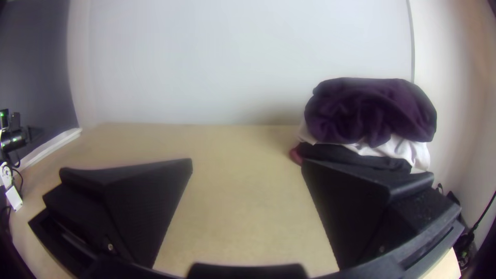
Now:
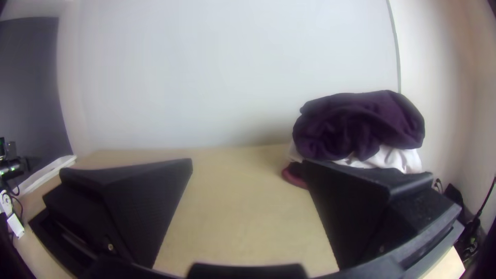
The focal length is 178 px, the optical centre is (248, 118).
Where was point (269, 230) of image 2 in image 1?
[274, 210]
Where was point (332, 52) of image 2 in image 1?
[347, 38]
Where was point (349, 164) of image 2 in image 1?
[358, 149]
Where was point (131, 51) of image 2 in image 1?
[142, 25]
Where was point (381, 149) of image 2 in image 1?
[392, 138]
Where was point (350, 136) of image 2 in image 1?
[362, 120]
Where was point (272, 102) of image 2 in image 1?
[283, 82]
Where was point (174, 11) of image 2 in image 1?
out of view
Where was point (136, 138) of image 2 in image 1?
[143, 112]
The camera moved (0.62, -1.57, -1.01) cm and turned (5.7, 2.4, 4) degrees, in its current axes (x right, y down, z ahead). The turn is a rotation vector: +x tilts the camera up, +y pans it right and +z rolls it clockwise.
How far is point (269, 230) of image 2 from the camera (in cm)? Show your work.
Match in image 1: (274, 210)
Lens distortion: too large to triangulate
Depth by eye ≈ 24.0 cm
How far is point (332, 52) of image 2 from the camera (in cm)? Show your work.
Match in image 1: (347, 38)
Lens distortion: too large to triangulate
Depth by eye ≈ 57.8 cm
